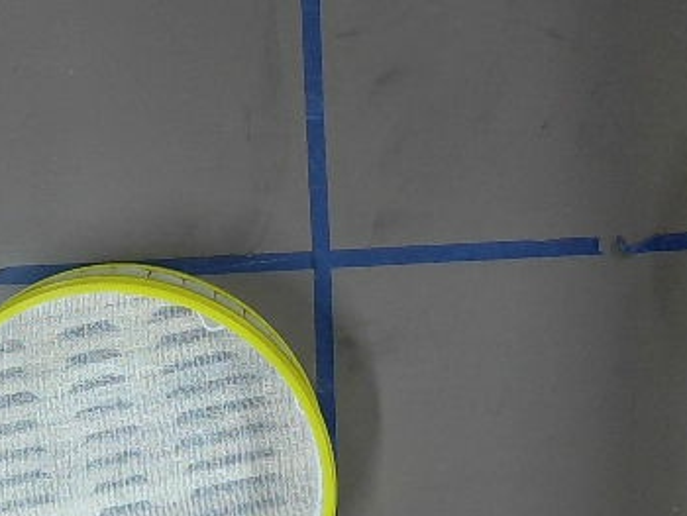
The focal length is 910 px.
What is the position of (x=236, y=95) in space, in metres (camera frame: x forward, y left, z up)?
(0.493, 0.058, 0.088)

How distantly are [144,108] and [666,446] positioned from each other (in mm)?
353

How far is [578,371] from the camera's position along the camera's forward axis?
1.733ft

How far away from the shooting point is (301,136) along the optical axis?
0.499 metres

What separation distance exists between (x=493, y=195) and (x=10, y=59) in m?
0.272

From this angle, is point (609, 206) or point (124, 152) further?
point (609, 206)

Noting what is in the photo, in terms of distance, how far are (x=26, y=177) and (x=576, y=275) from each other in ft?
1.015

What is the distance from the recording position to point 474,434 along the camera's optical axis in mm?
524

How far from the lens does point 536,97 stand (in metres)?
0.513

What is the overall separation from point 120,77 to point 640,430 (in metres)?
0.354

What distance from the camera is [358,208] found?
1.660ft

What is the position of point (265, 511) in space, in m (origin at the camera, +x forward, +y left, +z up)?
(0.484, 0.042, -0.137)

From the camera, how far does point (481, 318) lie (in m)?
0.519

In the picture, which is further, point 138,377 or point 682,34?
point 682,34

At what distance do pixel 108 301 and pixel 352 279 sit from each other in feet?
0.442

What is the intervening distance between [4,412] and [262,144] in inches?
7.87

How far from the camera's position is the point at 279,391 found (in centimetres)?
47.7

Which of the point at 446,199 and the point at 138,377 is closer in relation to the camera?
the point at 138,377

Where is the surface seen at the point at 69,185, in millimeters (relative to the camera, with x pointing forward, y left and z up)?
(486, 149, 40)

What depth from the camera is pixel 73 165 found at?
48.6 centimetres

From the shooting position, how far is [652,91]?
0.520 metres
